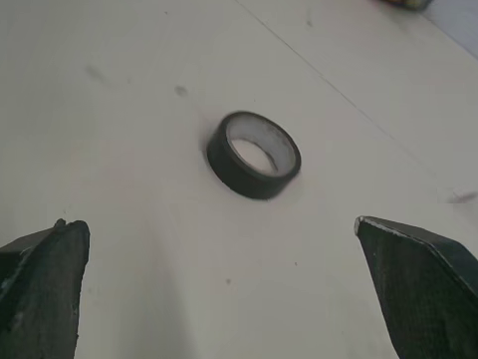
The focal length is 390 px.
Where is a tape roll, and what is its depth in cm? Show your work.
Position in the image: (252, 128)
Opposite edges: (220, 122), (284, 186)
Apparent size = √((284 - 220)² + (186 - 122)²) = 91 px
Actual size ≈ 4.6 cm
Distance = focal length × actual size / apparent size = 390 × 4.6 / 91 = 19.7 cm
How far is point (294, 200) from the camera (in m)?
0.20
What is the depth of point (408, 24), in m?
0.51
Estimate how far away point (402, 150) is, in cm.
28.6
